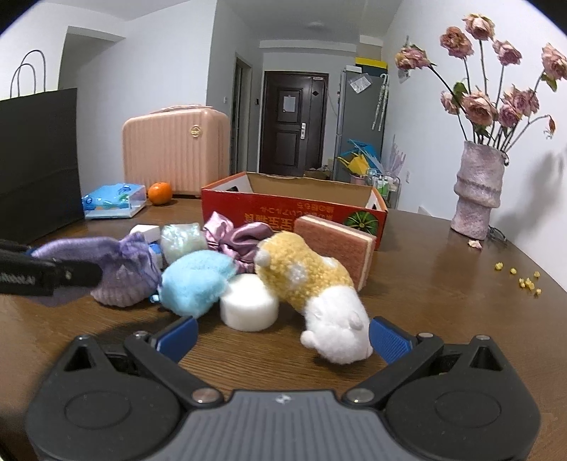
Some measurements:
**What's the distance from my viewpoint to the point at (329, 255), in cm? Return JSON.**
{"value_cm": 31.8}

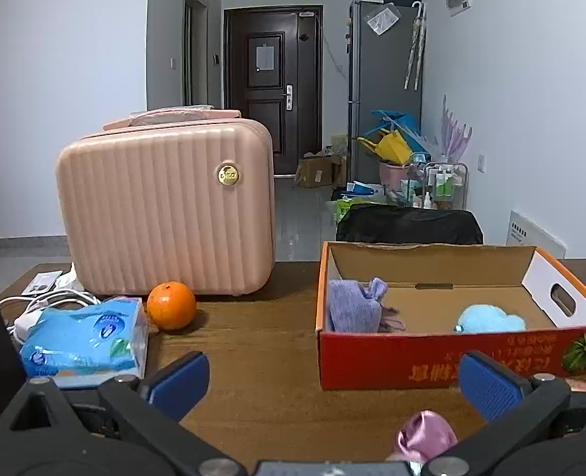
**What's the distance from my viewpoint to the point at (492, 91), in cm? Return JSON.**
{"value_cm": 162.4}

